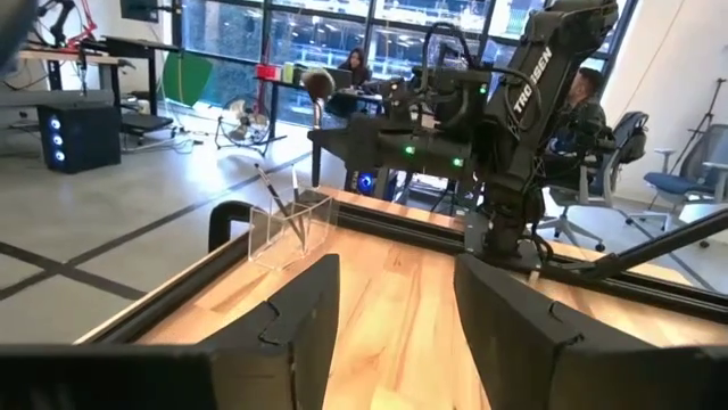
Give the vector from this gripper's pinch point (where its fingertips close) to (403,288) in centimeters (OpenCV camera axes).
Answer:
(4.0, 9.1, 39.6)

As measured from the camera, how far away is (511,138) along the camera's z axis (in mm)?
483

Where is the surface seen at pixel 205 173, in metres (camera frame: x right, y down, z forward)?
(-1.422, -0.307, 3.244)

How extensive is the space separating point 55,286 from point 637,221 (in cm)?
401.8

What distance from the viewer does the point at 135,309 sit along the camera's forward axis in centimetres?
36.0

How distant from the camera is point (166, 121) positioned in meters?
3.804

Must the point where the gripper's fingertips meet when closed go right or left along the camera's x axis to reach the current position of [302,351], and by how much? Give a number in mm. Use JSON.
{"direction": "left", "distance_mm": 22}

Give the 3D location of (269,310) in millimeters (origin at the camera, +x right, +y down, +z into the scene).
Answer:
(-18, 19, 70)

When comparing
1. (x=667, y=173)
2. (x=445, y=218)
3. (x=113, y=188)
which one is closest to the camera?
(x=445, y=218)

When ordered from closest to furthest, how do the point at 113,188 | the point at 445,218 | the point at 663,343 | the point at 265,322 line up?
1. the point at 265,322
2. the point at 663,343
3. the point at 445,218
4. the point at 113,188

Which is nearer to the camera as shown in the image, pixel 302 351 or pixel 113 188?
pixel 302 351

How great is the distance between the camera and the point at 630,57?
3372 millimetres

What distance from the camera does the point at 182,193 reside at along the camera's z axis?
276.8 cm

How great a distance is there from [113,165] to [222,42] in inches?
92.04

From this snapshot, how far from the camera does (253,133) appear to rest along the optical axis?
408.0 centimetres

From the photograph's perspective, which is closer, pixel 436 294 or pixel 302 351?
pixel 302 351

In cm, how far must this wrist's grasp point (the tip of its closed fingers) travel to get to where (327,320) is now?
3.2

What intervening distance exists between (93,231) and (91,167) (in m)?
1.129

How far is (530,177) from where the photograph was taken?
0.539m

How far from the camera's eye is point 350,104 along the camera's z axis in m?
3.970

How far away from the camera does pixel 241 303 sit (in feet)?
1.386

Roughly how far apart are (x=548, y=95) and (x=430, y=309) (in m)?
0.338

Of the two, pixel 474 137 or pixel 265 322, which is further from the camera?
pixel 474 137

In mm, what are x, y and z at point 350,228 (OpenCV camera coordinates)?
(-28, 35, 662)

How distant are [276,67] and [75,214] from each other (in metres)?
2.523

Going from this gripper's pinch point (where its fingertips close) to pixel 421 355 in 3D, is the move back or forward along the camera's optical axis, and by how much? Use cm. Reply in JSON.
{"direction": "forward", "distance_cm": 28.0}

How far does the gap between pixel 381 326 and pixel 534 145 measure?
13.14 inches
